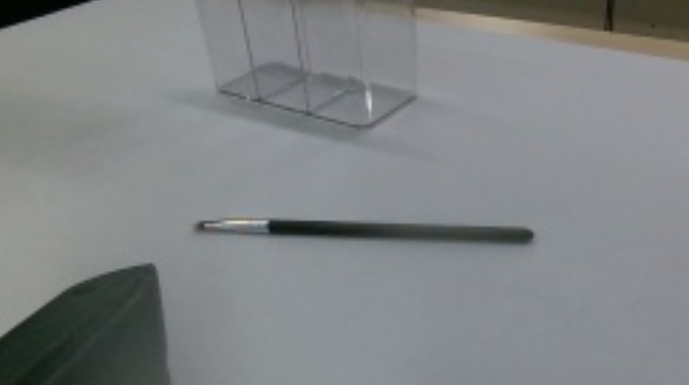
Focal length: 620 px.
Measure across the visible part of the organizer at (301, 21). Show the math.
Real span ≈ 13.3 cm
Edge pixels: (199, 18), (415, 18)
Span in pixels = 415 − 199 = 216 px
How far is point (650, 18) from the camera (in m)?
1.438
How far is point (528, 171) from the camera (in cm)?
30.9
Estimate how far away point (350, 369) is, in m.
0.209
